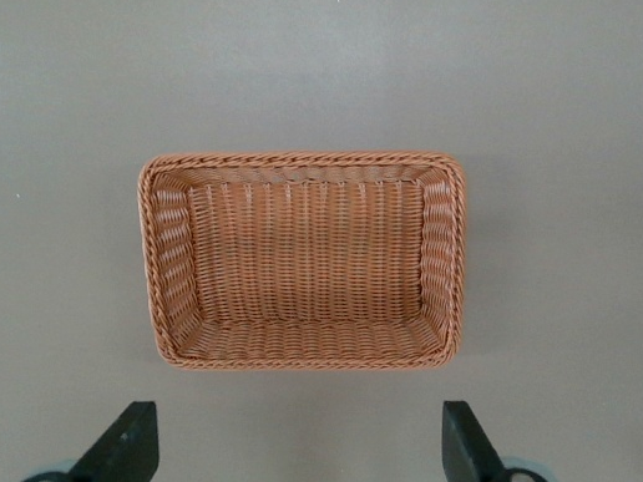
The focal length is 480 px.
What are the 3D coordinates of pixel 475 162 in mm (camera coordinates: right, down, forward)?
(177, -90, 548)

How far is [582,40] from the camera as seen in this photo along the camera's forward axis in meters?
0.51

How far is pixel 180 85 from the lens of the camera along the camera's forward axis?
21.13 inches

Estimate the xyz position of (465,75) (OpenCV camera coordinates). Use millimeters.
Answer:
(159, -184, 525)

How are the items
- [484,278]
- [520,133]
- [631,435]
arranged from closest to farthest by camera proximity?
[520,133] → [484,278] → [631,435]

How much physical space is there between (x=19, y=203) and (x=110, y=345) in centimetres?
20.3

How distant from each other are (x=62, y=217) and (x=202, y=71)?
24.2 cm

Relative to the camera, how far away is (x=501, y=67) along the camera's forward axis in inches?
20.54

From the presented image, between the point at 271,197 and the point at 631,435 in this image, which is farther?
the point at 631,435

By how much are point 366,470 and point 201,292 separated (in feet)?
1.07

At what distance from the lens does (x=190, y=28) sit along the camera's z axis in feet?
1.71

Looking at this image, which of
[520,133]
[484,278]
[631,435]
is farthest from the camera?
[631,435]

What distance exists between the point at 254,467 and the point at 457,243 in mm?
407

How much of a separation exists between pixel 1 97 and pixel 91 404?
0.39 metres

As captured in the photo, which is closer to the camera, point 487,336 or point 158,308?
point 158,308

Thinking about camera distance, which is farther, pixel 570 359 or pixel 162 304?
pixel 570 359

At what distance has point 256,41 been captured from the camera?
52.3cm

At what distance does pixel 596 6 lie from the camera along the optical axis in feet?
1.65

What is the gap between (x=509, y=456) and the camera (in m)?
0.64

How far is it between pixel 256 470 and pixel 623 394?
0.49 m

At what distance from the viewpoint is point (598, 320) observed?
0.59 metres

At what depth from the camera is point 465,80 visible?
1.726 feet

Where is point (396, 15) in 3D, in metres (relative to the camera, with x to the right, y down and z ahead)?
(0.082, -0.244, 0.512)
